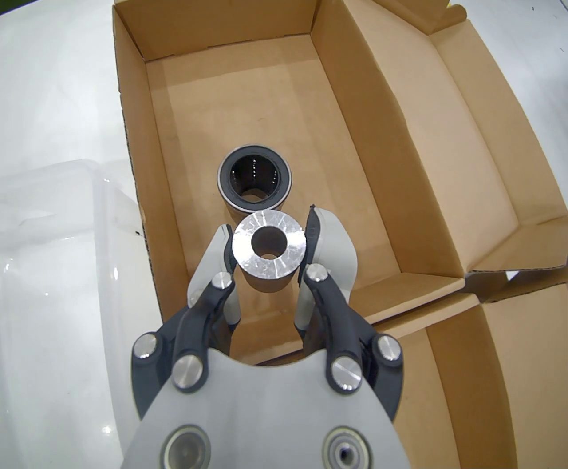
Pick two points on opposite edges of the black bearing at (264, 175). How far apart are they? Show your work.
Physical size ≈ 5.0 cm
Edge pixels: (219, 191), (289, 167)
Size in the image = sqrt((289 - 219)^2 + (191 - 167)^2) = 74 px
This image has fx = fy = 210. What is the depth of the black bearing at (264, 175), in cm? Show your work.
Distance = focal length * physical size / size in the image = 210 * 5.0 / 74 = 14.2 cm
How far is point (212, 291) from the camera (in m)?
0.08
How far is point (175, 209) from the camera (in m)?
0.20
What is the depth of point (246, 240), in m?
0.11
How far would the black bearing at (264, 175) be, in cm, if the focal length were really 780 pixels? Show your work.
Distance = focal length * physical size / size in the image = 780 * 5.0 / 74 = 52.7 cm
